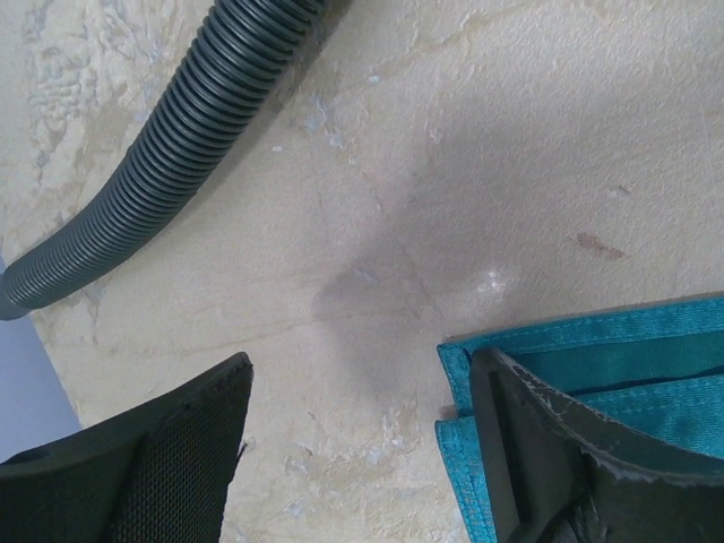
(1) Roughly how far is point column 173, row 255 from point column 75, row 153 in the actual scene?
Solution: 67 mm
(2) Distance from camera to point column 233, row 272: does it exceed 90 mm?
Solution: Yes
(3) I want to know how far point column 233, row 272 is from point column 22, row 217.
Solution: 138 mm
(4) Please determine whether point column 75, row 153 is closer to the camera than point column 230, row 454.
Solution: No
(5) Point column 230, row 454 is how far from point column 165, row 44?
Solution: 146 mm
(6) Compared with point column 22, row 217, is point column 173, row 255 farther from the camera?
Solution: No
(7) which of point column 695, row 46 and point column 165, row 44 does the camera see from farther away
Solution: Point column 165, row 44
